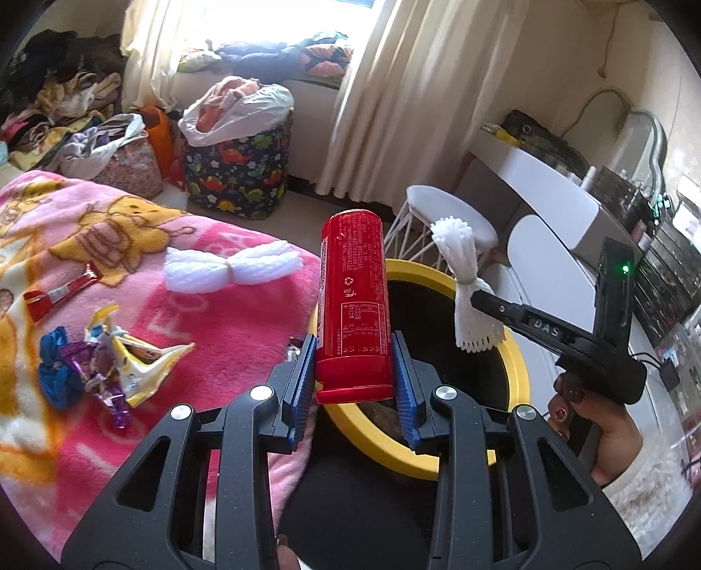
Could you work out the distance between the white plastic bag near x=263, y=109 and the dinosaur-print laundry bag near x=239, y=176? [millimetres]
301 mm
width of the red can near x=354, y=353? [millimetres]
28 mm
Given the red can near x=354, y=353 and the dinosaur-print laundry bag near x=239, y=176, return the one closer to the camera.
The red can
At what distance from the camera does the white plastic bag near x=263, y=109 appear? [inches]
33.8 in
